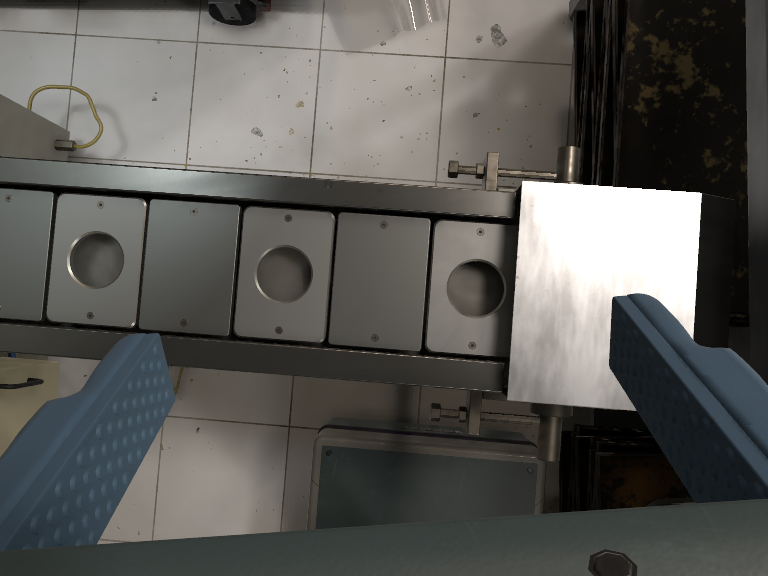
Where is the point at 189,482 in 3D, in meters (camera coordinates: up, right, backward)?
(-0.436, -0.436, -1.456)

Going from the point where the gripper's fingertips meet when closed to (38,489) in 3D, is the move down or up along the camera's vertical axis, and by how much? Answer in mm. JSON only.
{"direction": "down", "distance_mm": 18}

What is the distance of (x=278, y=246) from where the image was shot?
0.613 m

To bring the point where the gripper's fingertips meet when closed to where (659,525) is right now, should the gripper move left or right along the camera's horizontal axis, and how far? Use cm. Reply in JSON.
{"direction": "right", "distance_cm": 2.9}

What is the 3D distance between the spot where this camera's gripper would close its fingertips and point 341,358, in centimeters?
43.5

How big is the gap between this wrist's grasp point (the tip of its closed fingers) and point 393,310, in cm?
44.2

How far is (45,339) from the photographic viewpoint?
605mm

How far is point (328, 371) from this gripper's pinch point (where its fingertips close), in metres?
0.438

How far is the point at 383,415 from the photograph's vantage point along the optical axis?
4.742 ft

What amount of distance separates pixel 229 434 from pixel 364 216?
99.1cm

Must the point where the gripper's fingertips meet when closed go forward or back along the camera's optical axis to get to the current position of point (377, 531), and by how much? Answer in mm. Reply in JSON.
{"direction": "back", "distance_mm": 89}

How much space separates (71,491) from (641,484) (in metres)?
1.019

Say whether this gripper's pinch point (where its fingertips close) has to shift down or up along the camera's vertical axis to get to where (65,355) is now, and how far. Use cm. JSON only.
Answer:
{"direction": "down", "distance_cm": 4.7}

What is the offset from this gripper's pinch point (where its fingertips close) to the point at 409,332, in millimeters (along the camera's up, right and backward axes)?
(-26, 23, -440)

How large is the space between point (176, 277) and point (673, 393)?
1.814 feet

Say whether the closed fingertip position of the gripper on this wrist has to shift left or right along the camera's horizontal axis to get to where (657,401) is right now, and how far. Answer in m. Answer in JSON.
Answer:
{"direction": "right", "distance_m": 0.055}

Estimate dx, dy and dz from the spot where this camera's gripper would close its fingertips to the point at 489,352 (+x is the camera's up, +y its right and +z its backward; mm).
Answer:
(-44, 97, -437)

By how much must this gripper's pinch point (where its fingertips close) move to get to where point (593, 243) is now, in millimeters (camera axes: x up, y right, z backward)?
(54, 182, -403)

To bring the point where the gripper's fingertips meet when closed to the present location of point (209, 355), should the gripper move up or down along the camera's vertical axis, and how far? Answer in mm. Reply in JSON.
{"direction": "down", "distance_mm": 47}

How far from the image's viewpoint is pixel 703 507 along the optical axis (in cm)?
7.3
